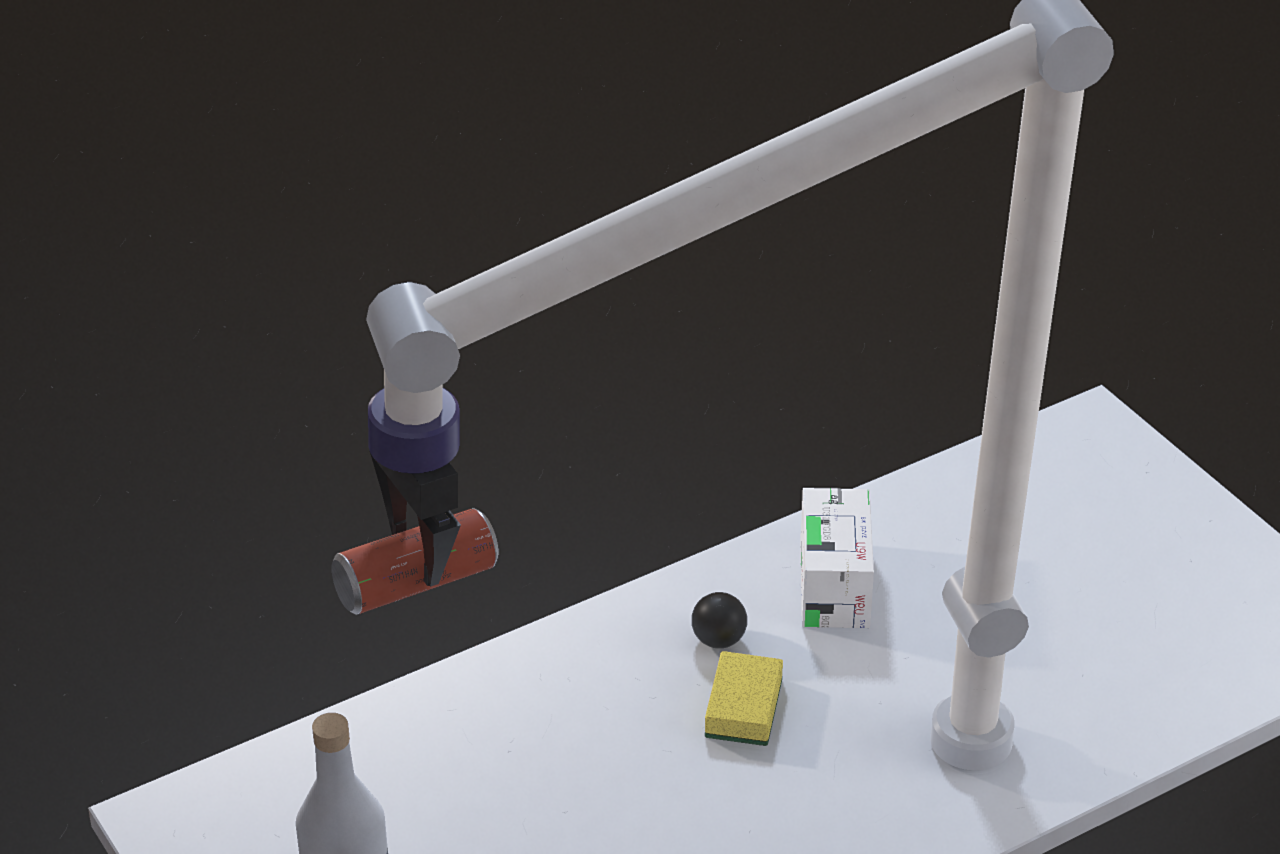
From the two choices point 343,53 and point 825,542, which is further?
point 343,53

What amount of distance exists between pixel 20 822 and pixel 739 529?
3.645 ft

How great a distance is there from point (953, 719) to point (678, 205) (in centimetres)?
72.0

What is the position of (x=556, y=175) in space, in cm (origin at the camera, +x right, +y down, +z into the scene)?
(-14.4, -43.3, 473.8)

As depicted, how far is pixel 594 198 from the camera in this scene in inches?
184.40

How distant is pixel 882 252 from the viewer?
4.56 m

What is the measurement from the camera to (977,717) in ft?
8.59

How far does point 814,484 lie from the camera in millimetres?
4105

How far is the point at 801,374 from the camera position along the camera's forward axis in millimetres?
4309

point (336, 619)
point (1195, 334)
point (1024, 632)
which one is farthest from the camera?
point (1195, 334)

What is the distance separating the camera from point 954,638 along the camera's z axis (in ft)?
9.14

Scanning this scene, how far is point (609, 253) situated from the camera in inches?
84.55

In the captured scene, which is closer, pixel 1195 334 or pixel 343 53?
pixel 1195 334

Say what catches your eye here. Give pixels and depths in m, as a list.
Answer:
- box (836, 558): 2.763 m
- ball (719, 620): 2.738 m

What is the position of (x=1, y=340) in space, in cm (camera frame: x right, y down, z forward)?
(-101.6, -13.8, 438.3)

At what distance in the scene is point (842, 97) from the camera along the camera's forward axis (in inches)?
193.94

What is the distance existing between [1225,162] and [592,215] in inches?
43.44

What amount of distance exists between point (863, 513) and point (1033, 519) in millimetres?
219
